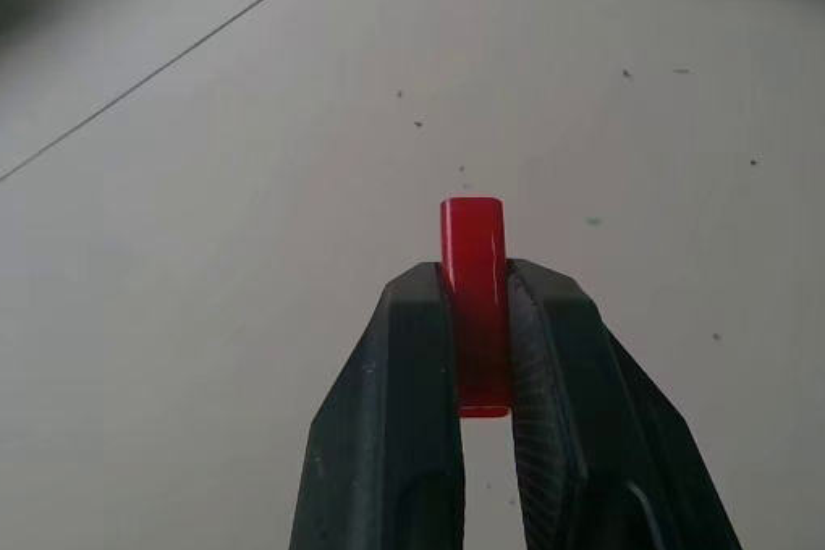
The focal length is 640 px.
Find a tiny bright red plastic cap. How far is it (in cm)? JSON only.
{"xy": [473, 220], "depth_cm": 9.9}
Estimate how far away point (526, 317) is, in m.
0.08
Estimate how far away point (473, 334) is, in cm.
9.0
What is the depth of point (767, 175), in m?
0.22
